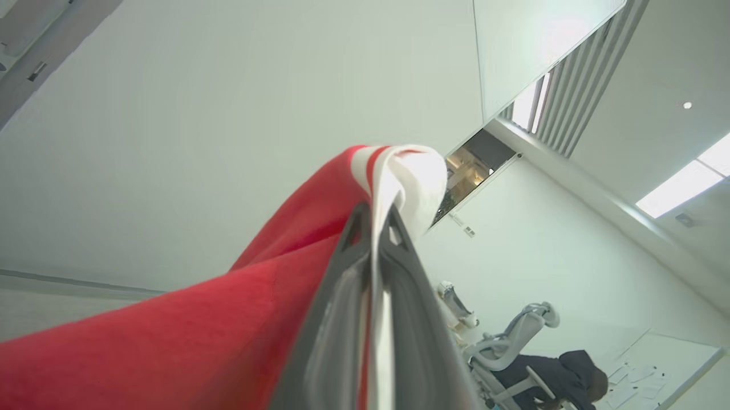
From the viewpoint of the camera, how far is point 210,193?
26.03 inches

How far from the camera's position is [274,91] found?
58.6 centimetres

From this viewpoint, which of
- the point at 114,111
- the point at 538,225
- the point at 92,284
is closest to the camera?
the point at 114,111

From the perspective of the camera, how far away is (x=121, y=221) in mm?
581

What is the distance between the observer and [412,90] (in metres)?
0.80

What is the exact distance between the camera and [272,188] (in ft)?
2.49

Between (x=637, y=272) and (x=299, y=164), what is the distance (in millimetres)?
3091

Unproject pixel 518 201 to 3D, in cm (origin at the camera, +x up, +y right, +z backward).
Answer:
(-5.6, 153.4, -278.6)

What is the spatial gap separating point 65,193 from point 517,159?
10.953 ft

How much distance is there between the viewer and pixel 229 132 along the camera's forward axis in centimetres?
59.0

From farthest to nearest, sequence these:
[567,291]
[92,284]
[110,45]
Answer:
[567,291], [92,284], [110,45]

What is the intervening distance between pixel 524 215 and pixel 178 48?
2980 millimetres

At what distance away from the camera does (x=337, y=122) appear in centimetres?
73.1

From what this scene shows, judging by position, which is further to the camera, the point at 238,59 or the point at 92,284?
the point at 92,284

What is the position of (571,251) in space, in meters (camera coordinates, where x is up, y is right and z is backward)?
(-0.505, 1.877, -2.499)

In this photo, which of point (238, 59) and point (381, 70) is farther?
point (381, 70)

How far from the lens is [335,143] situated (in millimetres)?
775

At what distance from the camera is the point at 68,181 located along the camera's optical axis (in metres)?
0.48

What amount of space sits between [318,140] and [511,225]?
2.52m

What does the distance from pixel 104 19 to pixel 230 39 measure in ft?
0.57

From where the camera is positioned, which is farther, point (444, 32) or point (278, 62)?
point (444, 32)

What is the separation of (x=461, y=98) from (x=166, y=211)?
36.12 inches

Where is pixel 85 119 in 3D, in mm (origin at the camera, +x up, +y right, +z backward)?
(127, -461, -435)
